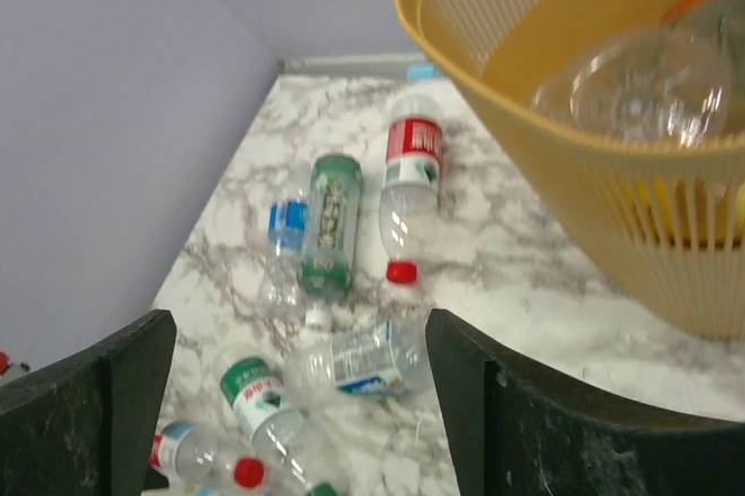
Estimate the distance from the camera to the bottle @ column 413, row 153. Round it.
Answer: I'd estimate 21 inches.
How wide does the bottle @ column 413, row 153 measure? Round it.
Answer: It's about 2 inches across.
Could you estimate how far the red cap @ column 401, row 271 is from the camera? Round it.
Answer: It's 20 inches away.
